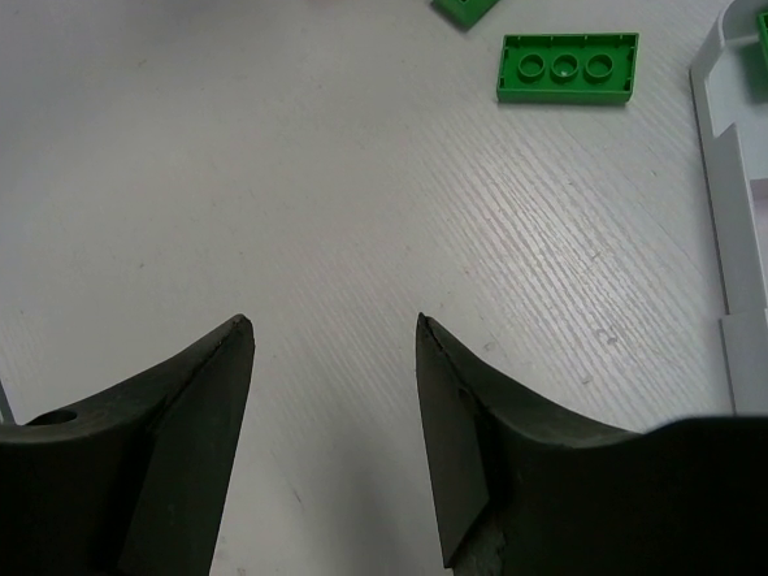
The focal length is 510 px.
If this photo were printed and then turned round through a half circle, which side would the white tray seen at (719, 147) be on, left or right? Left.
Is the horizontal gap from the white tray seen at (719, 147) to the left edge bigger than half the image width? Yes.
